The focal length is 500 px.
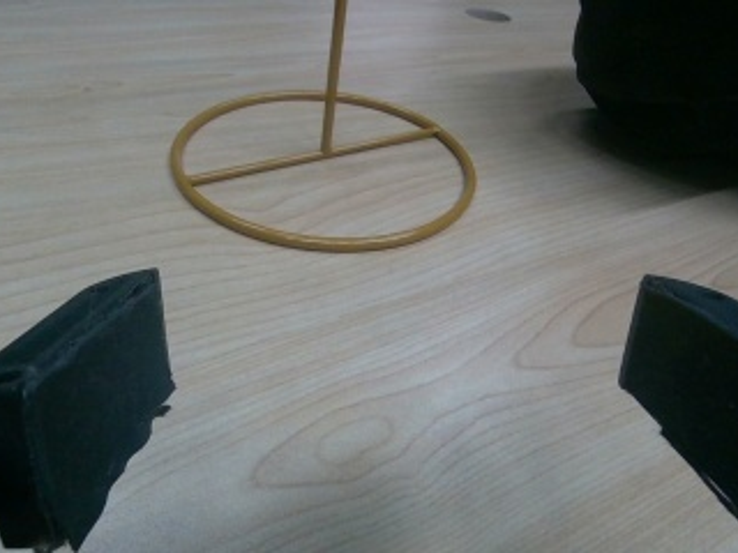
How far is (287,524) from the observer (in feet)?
0.422

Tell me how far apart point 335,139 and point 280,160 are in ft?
0.152

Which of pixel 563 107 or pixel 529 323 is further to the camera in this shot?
pixel 563 107

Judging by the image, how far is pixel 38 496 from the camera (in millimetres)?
59

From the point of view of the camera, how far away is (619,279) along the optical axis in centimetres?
22.5

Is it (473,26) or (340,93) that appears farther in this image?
(473,26)

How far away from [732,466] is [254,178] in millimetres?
220

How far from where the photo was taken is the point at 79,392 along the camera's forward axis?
0.065 meters

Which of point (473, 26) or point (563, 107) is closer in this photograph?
point (563, 107)

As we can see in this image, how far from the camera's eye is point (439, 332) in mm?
187

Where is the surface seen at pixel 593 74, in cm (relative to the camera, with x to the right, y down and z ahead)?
(13.6, -12.2, 30.7)

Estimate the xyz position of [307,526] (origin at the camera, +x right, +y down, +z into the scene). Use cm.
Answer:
(-1.6, 6.5, 12.9)

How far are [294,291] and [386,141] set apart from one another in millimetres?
133

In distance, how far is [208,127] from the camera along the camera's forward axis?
28.2 cm

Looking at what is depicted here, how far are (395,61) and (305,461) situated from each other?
1.147 feet

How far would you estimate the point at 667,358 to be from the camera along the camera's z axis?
8.6 cm

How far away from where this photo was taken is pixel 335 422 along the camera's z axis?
153 mm

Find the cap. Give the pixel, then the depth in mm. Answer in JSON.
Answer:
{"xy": [702, 58], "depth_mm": 260}
